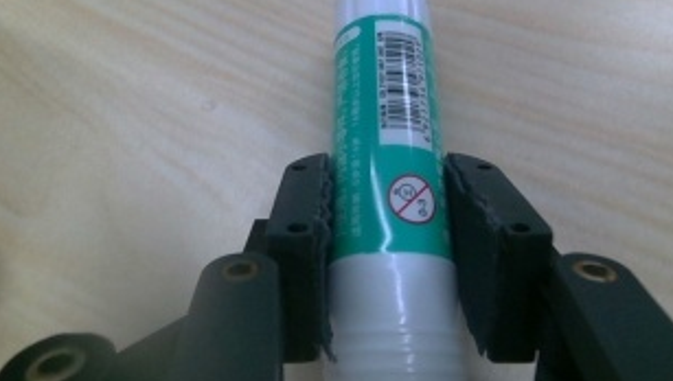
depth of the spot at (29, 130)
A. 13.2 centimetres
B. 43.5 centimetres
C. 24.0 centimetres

A

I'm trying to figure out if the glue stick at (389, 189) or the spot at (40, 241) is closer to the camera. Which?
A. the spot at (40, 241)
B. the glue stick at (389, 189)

B

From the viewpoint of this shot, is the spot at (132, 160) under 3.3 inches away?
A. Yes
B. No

B

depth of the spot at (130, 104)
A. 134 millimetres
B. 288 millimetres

A

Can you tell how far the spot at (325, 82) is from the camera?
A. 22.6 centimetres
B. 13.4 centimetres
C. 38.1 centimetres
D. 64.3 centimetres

B

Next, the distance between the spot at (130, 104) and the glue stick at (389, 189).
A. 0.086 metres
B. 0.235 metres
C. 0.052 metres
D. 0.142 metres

A

